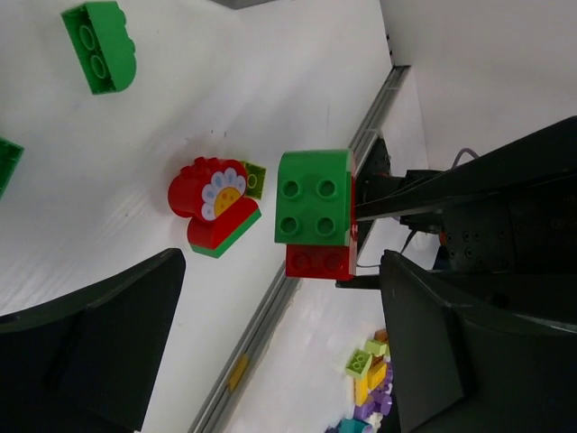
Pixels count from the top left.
Query: Measure the width of the green brick at (315, 178) from the image. Answer in cm. Round it. Digits only.
Result: 3
Query: Estimate depth: the green brick at (315, 178). Answer in cm. Round it. Digits only.
Result: 16
